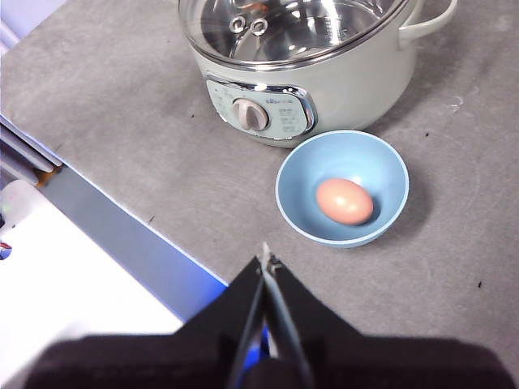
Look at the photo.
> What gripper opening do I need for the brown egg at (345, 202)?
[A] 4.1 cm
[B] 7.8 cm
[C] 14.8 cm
A
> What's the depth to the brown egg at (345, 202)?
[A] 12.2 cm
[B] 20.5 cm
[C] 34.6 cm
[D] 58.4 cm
C
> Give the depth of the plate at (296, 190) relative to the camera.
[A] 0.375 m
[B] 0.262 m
A
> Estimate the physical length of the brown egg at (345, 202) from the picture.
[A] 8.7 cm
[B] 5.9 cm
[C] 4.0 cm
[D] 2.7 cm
B
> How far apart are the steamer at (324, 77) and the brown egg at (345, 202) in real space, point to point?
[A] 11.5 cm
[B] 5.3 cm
A
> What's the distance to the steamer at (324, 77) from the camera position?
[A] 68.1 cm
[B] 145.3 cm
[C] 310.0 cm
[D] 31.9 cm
D
